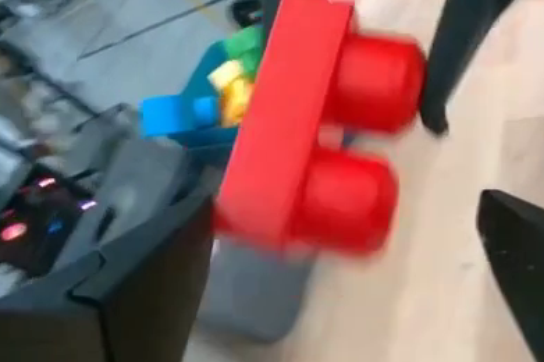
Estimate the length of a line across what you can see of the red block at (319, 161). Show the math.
Actual span ≈ 5.6 cm
Edges: (293, 245), (360, 34)
Apparent span = √((360 - 293)² + (245 - 34)²) = 221 px
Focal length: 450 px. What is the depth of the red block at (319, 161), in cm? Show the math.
Depth = focal length · actual span / apparent span = 450 · 5.6 / 221 = 11.4 cm
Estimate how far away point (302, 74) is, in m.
0.113
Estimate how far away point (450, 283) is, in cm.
24.8
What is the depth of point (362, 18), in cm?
46.4
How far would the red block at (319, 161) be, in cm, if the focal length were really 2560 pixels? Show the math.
Depth = focal length · actual span / apparent span = 2560 · 5.6 / 221 = 64.9 cm
